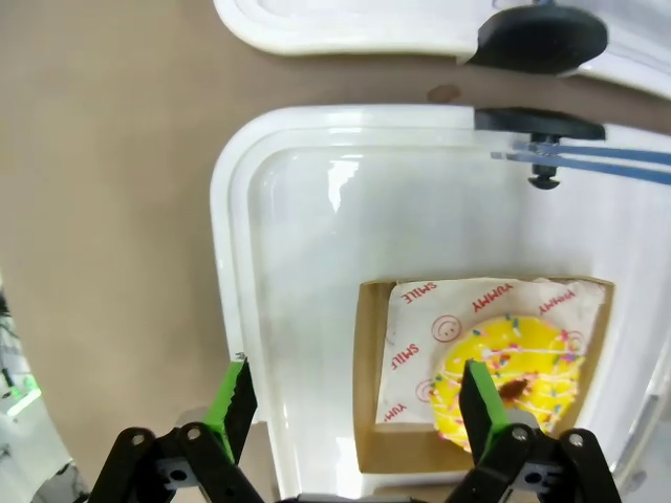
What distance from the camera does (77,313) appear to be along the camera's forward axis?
240 millimetres

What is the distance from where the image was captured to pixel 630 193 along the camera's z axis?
0.180 m

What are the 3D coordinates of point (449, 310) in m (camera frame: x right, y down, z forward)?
(0.065, 0.029, 0.210)

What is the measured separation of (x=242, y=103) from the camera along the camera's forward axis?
7.46 inches

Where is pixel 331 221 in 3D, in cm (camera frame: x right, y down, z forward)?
(-0.2, -2.0, 19.8)

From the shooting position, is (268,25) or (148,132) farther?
(148,132)

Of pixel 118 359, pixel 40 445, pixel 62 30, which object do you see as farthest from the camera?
pixel 40 445

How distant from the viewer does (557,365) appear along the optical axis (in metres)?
0.178

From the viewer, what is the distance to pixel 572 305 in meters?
0.191

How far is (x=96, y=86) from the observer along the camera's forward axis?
18.9cm

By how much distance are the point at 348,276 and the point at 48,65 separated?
256 mm

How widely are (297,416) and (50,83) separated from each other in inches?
11.42

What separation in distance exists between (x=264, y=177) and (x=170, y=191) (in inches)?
2.57

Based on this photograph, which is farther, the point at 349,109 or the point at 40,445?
the point at 40,445

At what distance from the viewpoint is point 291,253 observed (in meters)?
0.205

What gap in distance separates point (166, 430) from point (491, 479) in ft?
0.899

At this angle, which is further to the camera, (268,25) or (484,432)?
(268,25)

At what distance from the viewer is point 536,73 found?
16.7cm

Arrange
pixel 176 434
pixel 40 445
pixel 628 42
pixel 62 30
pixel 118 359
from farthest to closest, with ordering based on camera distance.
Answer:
pixel 40 445 > pixel 118 359 > pixel 62 30 > pixel 628 42 > pixel 176 434

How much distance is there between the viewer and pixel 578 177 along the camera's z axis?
18.1 cm

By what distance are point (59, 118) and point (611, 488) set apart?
32.6 cm

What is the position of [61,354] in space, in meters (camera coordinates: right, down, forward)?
(-0.232, 0.079, 0.254)

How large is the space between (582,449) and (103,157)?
0.272 metres
